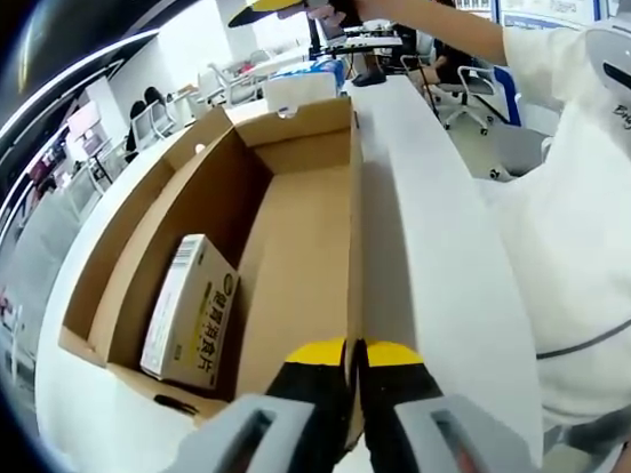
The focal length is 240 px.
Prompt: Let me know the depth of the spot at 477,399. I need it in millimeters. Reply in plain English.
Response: Along the camera's viewing axis, the spot at 477,399 is 108 mm out.

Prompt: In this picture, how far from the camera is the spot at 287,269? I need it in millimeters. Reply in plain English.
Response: The z-distance from the camera to the spot at 287,269 is 220 mm.

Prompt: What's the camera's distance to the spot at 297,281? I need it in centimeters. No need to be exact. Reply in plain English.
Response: The spot at 297,281 appears at a camera distance of 21 cm.

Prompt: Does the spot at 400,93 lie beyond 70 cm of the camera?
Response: No

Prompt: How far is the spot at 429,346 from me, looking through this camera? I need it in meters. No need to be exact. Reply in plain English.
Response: The spot at 429,346 appears at a camera distance of 0.15 m.

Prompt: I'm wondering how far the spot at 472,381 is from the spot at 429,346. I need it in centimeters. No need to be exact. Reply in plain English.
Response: The estimated distance from the spot at 472,381 to the spot at 429,346 is 4 cm.

